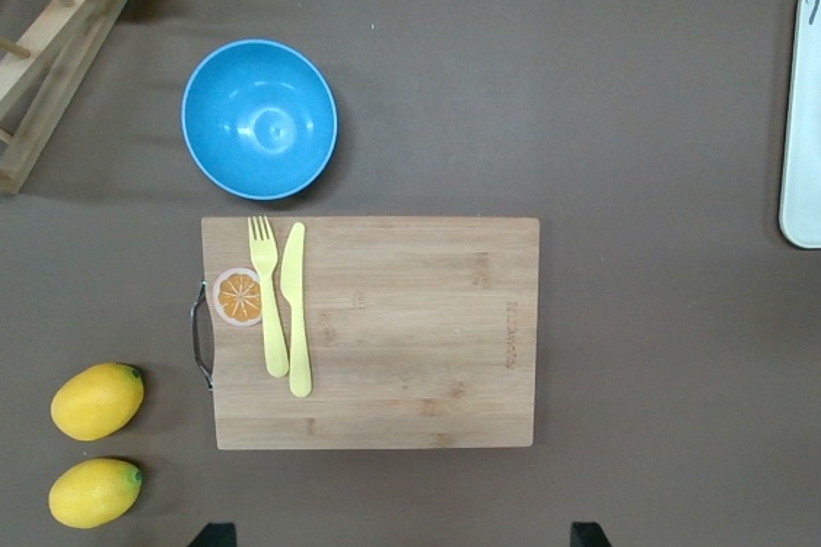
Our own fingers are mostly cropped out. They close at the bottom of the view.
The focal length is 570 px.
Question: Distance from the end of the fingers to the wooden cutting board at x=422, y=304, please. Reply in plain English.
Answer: The separation between the fingertips and the wooden cutting board at x=422, y=304 measures 40.5 cm.

